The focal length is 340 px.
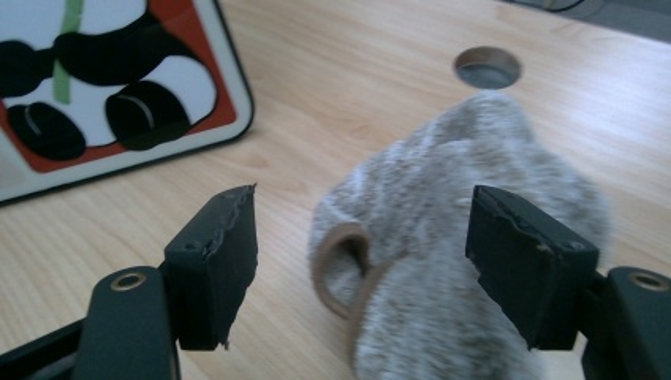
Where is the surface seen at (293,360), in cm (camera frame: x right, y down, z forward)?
(-2.0, 8.4, 17.1)

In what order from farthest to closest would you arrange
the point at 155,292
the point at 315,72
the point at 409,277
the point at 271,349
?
1. the point at 315,72
2. the point at 271,349
3. the point at 409,277
4. the point at 155,292

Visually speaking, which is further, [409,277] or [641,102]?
[641,102]

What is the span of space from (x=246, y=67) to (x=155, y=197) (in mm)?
136

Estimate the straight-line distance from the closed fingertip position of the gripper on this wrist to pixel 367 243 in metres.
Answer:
0.039

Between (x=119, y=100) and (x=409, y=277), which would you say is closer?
(x=409, y=277)

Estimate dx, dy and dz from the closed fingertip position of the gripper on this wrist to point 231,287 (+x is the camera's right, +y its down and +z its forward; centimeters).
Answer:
(-3.3, 1.4, -3.3)

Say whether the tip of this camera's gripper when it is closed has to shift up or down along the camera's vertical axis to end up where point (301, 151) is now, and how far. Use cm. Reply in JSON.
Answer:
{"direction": "up", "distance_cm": 3.6}

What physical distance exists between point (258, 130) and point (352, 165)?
3.08 inches

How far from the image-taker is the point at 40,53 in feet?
0.616

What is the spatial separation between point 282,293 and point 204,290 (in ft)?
0.416

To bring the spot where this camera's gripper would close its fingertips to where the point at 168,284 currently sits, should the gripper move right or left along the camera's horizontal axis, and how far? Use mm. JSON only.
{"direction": "left", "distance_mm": 42}

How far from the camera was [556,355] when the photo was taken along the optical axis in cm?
15.5

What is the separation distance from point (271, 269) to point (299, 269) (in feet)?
0.055

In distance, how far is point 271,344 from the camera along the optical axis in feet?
0.576

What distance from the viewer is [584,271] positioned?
0.219ft

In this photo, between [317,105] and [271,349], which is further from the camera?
[317,105]

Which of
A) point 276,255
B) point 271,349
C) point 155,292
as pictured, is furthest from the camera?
point 276,255

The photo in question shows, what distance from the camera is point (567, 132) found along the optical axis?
22.0 cm

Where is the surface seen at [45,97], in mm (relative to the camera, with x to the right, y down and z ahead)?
(-172, -56, 202)

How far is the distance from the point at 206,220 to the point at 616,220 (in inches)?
8.37

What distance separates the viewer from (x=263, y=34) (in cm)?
32.0

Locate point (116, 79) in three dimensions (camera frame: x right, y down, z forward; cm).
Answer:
(-13.0, -6.7, 20.4)

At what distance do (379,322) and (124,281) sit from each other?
0.278ft

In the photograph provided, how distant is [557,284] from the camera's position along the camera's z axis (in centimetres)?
6.8

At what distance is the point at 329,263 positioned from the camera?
149 mm

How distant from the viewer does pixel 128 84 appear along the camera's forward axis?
20.7cm
